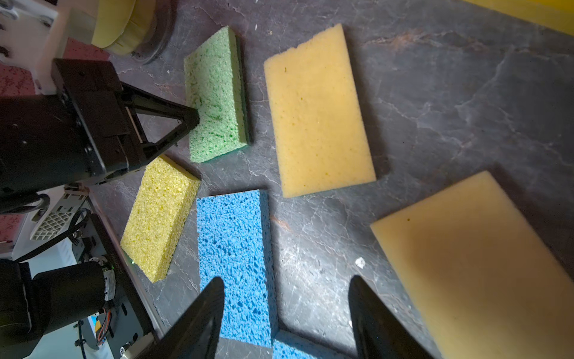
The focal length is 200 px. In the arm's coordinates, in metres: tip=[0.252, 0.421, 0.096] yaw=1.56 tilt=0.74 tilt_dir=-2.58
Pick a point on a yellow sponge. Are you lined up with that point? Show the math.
Yellow sponge: at (168, 188)
Where the gripper would land if lowered vertically: (324, 252)
Error right in the picture: about -0.171 m
Error up in the picture: about 0.053 m
Picture right, in the arm's axes = (cos(yaw), sin(yaw)) = (cos(1.56), sin(1.56)) = (0.011, 1.000)
Picture up, in the arm's axes = (-sin(yaw), cos(yaw)) = (-1.000, 0.011)
Move = error right * picture right + error up * picture up = -0.171 * (0.011, 1.000) + 0.053 * (-1.000, 0.011) = (-0.055, -0.170) m
Goal = tip + move = (0.252, 0.421) + (-0.055, -0.170) = (0.197, 0.251) m
Length of the move = sqrt((-0.055)^2 + (-0.170)^2) = 0.179 m
Lined up (within 0.02 m)? 0.179 >= 0.02, so no
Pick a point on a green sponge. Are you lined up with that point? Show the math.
Green sponge: at (214, 81)
Where the gripper would land if lowered vertically: (324, 252)
Error right in the picture: about -0.101 m
Error up in the picture: about 0.152 m
Picture right, in the arm's axes = (cos(yaw), sin(yaw)) = (cos(1.56), sin(1.56)) = (0.011, 1.000)
Picture up, in the arm's axes = (-sin(yaw), cos(yaw)) = (-1.000, 0.011)
Move = error right * picture right + error up * picture up = -0.101 * (0.011, 1.000) + 0.152 * (-1.000, 0.011) = (-0.153, -0.099) m
Goal = tip + move = (0.252, 0.421) + (-0.153, -0.099) = (0.099, 0.322) m
Length of the move = sqrt((-0.153)^2 + (-0.099)^2) = 0.182 m
Lined up (within 0.02 m)? 0.182 >= 0.02, so no
